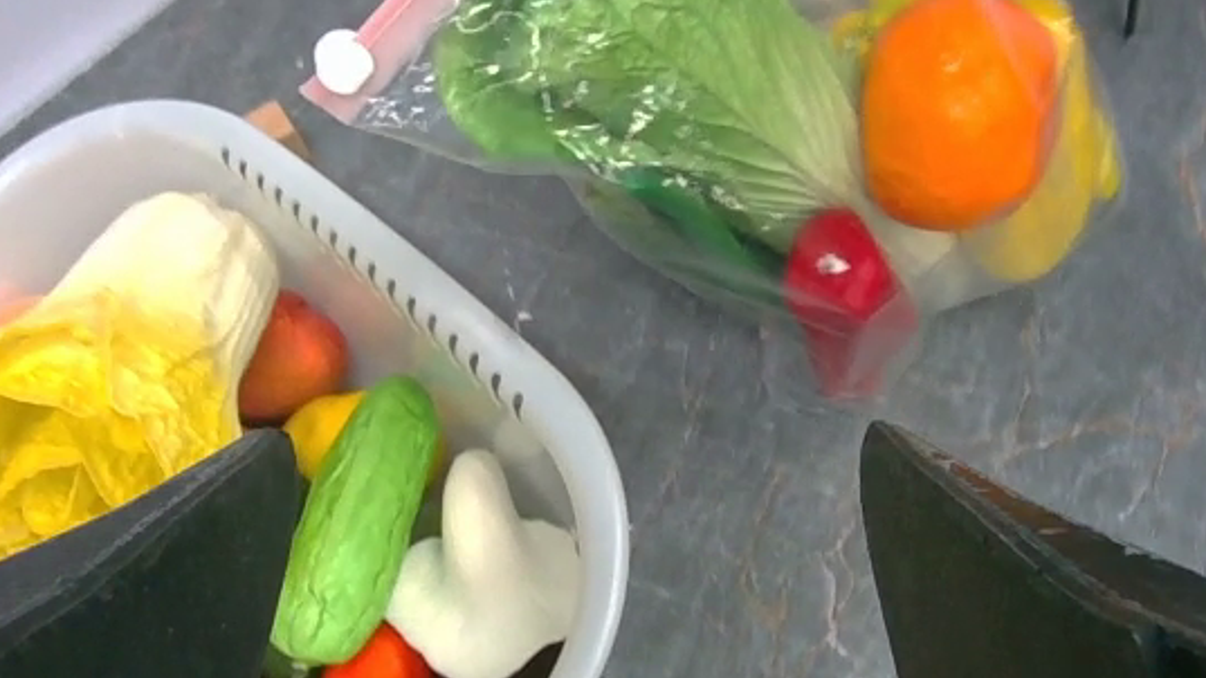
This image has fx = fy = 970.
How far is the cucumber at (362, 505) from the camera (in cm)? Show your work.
Actual size: about 11.9 cm
Endpoints: (309, 665), (405, 377)
Size in pixels = sqrt((405 - 309)^2 + (665 - 377)^2) = 304 px
Distance from the camera = focal length * actual size / size in pixels = 970 * 11.9 / 304 = 38.0 cm
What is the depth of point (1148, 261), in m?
0.493
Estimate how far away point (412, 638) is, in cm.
37.1
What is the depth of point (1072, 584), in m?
0.086
